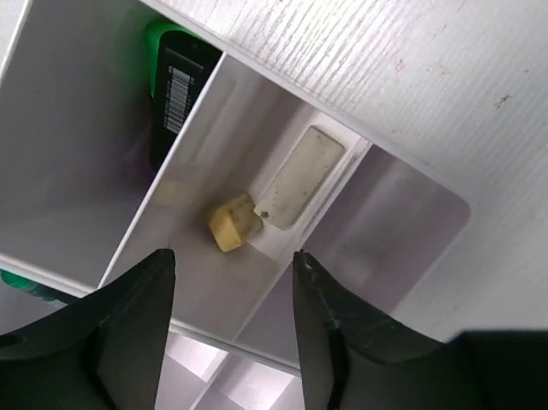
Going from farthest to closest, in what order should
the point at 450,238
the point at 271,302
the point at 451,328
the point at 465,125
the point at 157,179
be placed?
the point at 451,328
the point at 465,125
the point at 271,302
the point at 450,238
the point at 157,179

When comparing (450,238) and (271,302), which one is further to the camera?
(271,302)

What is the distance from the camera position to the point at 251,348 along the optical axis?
0.579 ft

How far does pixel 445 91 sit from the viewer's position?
0.223 metres

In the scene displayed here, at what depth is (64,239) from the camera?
0.551 feet

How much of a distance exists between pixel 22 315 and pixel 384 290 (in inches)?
6.59

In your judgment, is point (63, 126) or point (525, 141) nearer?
point (63, 126)

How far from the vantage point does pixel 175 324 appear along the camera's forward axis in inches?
6.48

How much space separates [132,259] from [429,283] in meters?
0.160

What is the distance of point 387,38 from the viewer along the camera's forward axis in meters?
0.223

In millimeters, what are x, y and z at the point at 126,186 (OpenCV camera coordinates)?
(-81, -10, 241)

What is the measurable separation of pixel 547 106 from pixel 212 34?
17.0 cm

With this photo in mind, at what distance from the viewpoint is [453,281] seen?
0.794 ft

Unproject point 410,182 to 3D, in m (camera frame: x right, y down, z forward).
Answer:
(0.069, -0.012, 0.233)

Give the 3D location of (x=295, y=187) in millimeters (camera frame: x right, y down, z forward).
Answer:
(11, -9, 241)

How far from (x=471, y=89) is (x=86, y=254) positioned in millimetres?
190

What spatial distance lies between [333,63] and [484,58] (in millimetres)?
70

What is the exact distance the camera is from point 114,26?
149 mm

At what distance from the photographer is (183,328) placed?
0.544 ft

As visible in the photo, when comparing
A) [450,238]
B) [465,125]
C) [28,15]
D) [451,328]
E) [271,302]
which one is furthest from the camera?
[451,328]

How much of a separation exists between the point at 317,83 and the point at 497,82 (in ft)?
0.278

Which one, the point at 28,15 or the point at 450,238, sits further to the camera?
the point at 450,238

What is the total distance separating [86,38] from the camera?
140mm
